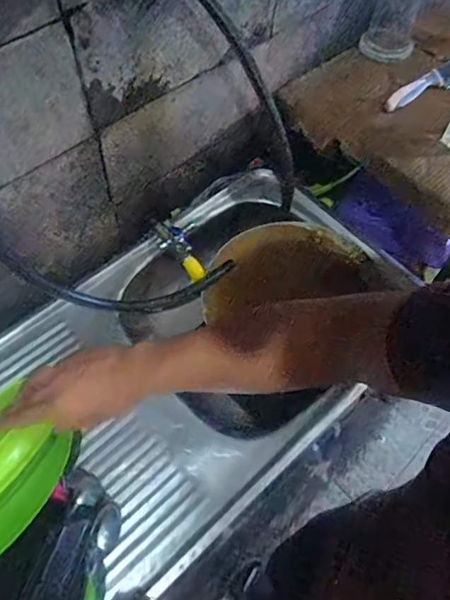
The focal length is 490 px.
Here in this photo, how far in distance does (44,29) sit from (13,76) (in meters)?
0.054

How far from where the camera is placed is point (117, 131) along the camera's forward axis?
0.615 meters

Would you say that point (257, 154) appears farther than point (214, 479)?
Yes

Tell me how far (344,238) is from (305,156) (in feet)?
0.496

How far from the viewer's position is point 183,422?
684mm

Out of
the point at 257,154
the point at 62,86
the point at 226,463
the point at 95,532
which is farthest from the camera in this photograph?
the point at 257,154

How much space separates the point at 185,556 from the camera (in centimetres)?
60.9

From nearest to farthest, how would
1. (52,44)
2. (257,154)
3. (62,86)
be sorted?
(52,44) → (62,86) → (257,154)

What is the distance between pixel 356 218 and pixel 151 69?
39.9 centimetres

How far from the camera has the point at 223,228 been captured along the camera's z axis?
2.982 ft

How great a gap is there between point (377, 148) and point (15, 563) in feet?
2.367

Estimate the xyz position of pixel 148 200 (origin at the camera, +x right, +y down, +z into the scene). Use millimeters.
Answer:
(-120, -155, 757)

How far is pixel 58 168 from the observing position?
59.1 cm

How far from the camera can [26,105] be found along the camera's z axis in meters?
0.494

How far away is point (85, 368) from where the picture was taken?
0.553m

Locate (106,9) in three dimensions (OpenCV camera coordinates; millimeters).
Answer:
(-117, -286, 467)

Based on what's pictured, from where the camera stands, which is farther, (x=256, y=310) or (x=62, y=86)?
(x=256, y=310)

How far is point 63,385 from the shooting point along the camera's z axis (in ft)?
1.801

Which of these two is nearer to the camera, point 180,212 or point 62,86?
point 62,86

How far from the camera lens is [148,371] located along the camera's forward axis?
0.536 meters

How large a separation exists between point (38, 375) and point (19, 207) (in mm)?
202

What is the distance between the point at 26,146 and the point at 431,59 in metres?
0.709

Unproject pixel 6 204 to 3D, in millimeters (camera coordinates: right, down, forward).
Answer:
(-254, -111, 562)
